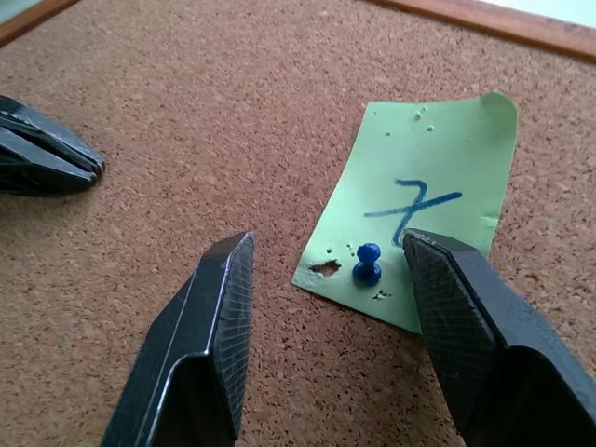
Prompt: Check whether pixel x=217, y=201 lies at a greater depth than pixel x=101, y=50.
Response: No

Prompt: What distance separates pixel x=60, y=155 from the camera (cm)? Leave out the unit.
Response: 13.2

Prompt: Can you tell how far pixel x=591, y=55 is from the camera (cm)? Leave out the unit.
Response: 13.9

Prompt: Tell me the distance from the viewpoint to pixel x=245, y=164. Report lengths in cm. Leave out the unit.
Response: 13.4

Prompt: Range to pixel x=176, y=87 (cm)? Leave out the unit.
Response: 16.2

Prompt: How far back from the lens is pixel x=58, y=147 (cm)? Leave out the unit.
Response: 13.1

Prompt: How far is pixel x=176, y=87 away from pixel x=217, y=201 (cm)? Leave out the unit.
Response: 6.9

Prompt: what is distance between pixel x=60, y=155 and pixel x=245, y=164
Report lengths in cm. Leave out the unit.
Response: 6.8

